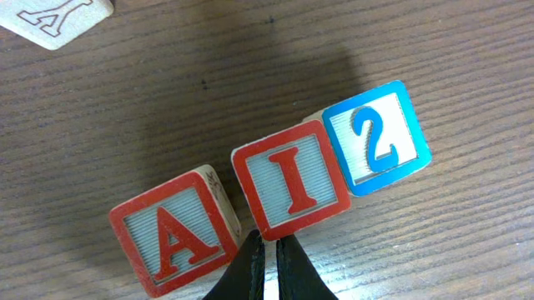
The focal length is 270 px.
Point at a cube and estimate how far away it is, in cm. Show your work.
Location: (371, 124)
Edge pixels: (352, 97), (391, 183)
Size in the image = √((391 - 352)² + (183 - 97)²) = 94 px
Actual size ≈ 3.0 cm
Distance from the camera = focal length × actual size / size in the image = 270 × 3.0 / 94 = 8.6 cm
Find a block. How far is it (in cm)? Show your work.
Location: (177, 227)
Edge pixels: (157, 187), (200, 275)
Size in the image = √((200 - 157)² + (275 - 187)²) = 98 px
Actual size ≈ 2.9 cm
Distance from the camera = focal length × actual size / size in the image = 270 × 2.9 / 98 = 8.0 cm
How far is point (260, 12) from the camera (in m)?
0.112
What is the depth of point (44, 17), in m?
0.088
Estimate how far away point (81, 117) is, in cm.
10.5
